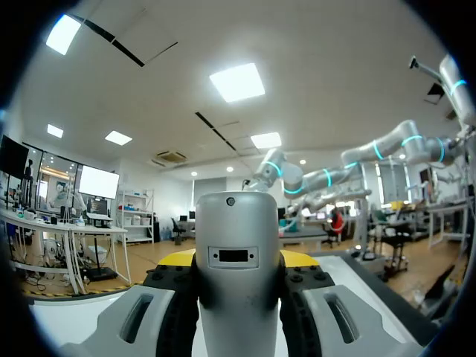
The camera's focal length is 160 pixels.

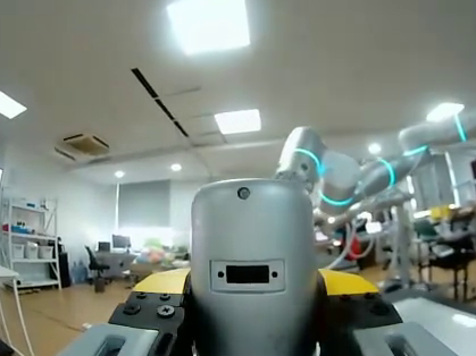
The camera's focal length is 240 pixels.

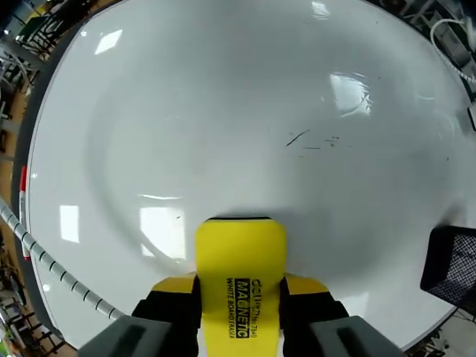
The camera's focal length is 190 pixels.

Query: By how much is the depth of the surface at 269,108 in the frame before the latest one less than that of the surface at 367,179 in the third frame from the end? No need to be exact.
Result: 1.1 metres
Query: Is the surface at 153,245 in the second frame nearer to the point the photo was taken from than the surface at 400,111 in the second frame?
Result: Yes
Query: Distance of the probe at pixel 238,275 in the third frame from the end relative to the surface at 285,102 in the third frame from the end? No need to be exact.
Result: 2.6 metres
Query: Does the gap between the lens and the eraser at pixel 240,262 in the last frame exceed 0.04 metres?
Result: Yes
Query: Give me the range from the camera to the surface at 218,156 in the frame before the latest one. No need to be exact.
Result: 4.5 metres
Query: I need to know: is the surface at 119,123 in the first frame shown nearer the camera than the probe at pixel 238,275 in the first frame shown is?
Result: No
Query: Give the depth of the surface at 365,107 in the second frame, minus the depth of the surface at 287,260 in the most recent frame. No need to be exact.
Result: 3.0 metres
